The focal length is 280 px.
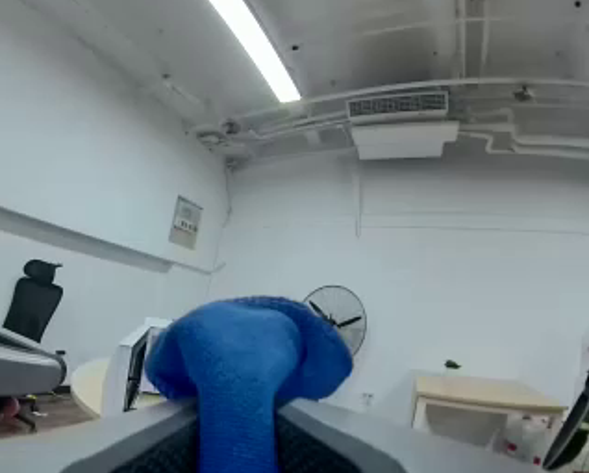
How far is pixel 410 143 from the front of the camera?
270.6 centimetres

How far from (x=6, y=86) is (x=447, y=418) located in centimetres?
456.2

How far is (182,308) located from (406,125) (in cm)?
312.6

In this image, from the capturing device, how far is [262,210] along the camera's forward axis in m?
3.56

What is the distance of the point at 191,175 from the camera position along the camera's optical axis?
3.19 metres

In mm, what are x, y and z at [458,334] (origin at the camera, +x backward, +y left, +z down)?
(-2419, -1555, 875)

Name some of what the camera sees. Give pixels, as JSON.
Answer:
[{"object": "cloth", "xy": [238, 434]}]

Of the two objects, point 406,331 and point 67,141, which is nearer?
point 67,141

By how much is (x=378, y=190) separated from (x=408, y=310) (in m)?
1.31

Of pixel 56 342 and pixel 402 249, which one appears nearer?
pixel 56 342

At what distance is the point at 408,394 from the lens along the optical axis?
2.40m

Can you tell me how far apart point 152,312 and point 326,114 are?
2851 mm

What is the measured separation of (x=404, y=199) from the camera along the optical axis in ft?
9.76

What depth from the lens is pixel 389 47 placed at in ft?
7.55

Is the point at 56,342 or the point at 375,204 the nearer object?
the point at 56,342

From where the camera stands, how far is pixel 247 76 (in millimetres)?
2626

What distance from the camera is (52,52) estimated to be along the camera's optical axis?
155.1 centimetres

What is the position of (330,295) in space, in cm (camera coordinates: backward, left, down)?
(-255.9, -34.0, 54.0)
